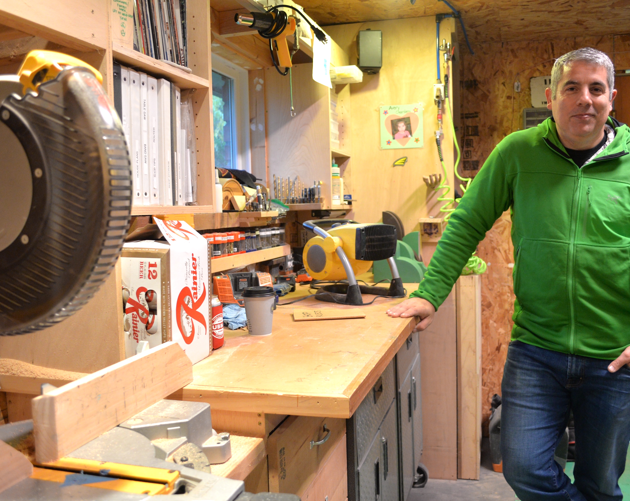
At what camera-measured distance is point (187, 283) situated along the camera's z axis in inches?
54.5

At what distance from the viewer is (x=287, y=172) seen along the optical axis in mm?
2996

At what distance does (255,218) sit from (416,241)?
1214 millimetres

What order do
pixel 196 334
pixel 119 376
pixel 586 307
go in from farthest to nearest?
pixel 586 307 → pixel 196 334 → pixel 119 376

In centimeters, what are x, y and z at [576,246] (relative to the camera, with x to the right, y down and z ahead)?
(79, -1, 175)

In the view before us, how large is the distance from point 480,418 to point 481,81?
7.16 feet

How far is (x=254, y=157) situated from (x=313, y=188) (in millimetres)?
355

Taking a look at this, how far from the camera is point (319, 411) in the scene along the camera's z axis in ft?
3.77

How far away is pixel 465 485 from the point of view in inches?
115

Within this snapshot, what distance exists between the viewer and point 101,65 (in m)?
1.18

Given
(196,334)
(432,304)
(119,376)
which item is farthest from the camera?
(432,304)

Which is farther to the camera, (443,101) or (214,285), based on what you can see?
(443,101)

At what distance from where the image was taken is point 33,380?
1.21 metres

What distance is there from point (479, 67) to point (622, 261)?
249cm

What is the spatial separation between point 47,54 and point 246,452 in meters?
0.76

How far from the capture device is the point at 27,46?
1.15m

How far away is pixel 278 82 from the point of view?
9.78 feet

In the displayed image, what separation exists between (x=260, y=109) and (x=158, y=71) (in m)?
1.55

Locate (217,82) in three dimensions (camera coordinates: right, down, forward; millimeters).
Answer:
(-467, -800, 2736)

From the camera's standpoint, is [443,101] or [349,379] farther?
[443,101]

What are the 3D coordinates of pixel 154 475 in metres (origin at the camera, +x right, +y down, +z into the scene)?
(-0.21, 0.30, 0.75)

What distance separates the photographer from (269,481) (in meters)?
1.19
